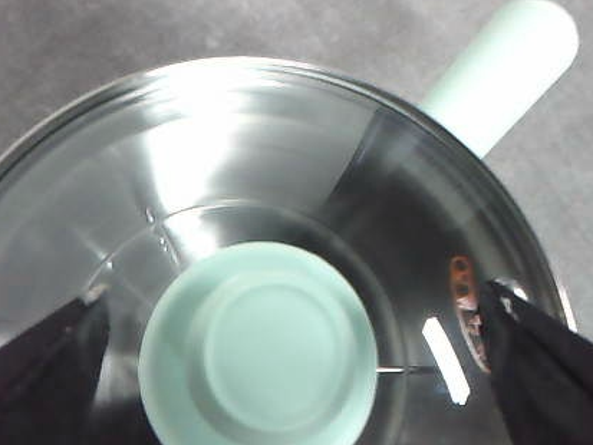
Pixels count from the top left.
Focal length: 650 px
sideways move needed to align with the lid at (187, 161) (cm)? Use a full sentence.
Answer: The lateral move that lines the hand up with the lid at (187, 161) is 3.2cm left.
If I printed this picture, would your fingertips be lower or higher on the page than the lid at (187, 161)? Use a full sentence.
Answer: The fingertips are lower in the picture.
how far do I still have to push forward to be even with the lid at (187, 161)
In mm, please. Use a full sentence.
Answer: In the gripper's forward direction, the gap from the tips to the lid at (187, 161) measures 67mm.
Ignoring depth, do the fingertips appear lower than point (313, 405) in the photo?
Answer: No.
